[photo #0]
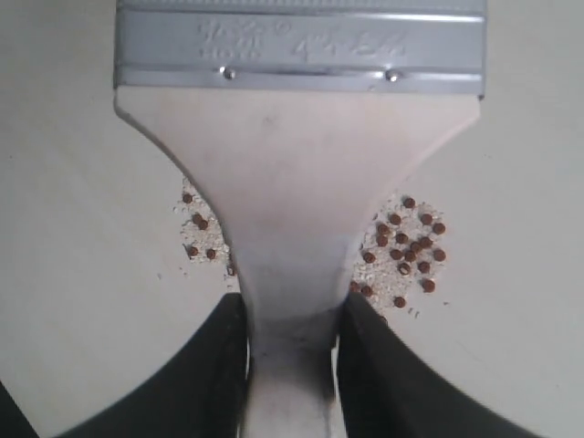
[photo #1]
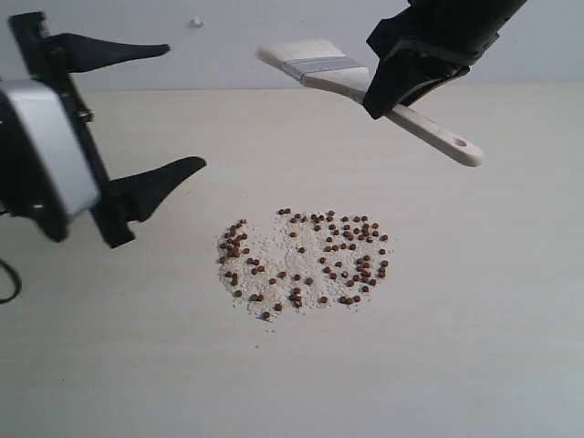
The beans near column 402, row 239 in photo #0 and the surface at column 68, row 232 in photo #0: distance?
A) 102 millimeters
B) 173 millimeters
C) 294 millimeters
C
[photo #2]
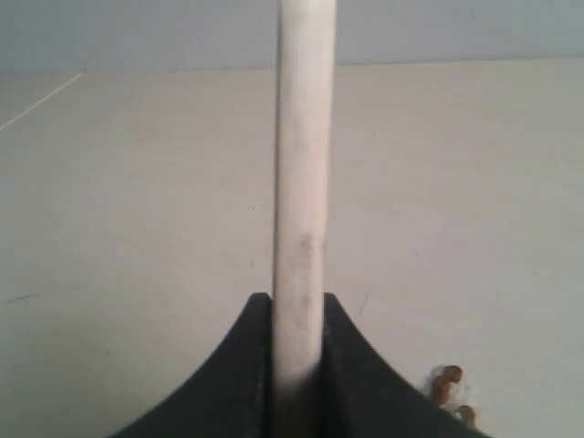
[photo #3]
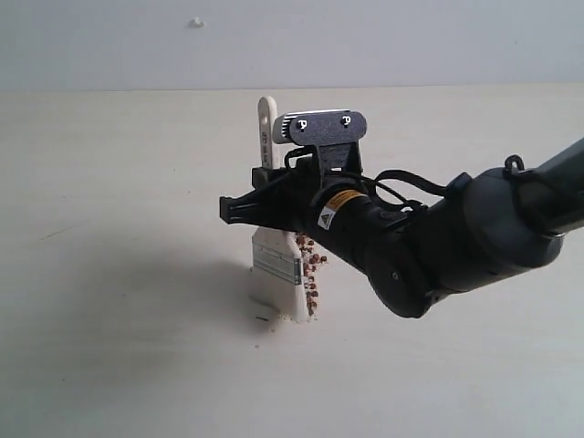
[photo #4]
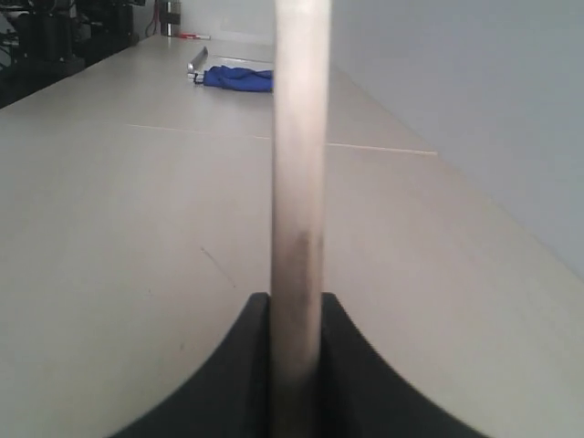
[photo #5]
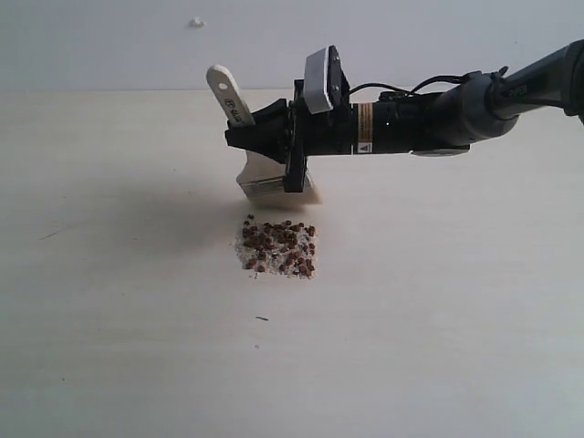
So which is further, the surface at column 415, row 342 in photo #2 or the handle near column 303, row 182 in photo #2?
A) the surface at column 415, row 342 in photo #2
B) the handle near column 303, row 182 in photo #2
A
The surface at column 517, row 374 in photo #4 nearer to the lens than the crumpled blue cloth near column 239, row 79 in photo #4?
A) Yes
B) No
A
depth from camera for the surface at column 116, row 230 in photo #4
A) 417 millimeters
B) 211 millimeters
A
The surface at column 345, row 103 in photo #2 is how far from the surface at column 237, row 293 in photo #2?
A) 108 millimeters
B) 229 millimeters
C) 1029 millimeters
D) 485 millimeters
B
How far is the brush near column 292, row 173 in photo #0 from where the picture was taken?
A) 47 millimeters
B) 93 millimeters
B
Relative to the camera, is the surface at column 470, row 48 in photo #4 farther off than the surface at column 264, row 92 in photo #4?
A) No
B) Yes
A
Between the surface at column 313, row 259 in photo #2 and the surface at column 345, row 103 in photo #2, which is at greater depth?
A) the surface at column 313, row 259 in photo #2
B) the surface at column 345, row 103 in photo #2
B
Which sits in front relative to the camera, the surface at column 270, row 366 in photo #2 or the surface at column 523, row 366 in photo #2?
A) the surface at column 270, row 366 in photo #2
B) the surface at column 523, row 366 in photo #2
A
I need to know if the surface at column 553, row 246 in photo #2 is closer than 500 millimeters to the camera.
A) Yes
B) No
A
